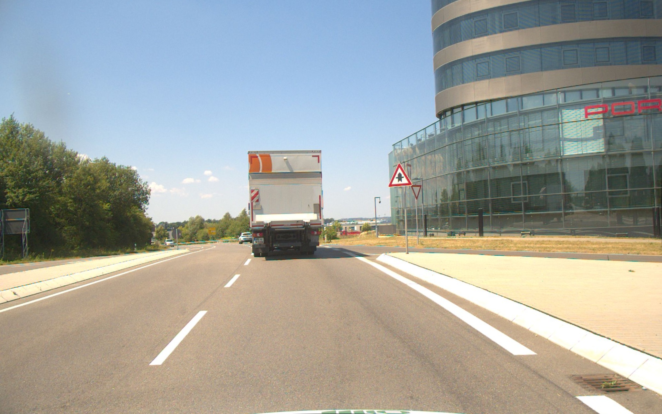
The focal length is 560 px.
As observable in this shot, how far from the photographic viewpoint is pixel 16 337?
7143 millimetres

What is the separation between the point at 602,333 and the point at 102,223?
225ft

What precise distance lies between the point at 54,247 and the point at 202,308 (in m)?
55.6

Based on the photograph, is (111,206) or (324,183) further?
(111,206)

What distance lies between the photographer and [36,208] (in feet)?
167

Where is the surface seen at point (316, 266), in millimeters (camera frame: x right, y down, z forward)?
(-595, 1754, 16271)

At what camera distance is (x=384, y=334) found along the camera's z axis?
691cm

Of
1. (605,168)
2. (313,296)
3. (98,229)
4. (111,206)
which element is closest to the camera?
(313,296)

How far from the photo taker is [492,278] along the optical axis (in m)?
11.1

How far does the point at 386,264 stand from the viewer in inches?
652

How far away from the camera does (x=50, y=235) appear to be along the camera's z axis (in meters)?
56.7

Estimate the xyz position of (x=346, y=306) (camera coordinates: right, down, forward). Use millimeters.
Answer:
(167, 1575, 8942)

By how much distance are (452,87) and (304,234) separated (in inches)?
1339

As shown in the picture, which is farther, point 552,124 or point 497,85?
point 497,85

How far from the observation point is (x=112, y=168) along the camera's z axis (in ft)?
243

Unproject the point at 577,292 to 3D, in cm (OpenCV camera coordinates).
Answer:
(398, 139, 918)

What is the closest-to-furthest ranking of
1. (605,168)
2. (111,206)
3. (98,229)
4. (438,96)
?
(605,168)
(438,96)
(98,229)
(111,206)

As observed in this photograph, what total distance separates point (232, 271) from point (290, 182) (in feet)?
13.7

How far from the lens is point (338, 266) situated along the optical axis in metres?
16.1

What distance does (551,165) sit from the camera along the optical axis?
37.0m

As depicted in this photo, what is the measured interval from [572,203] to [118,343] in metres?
34.3

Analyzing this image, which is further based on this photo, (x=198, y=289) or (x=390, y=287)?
(x=198, y=289)

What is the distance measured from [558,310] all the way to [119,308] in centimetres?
694
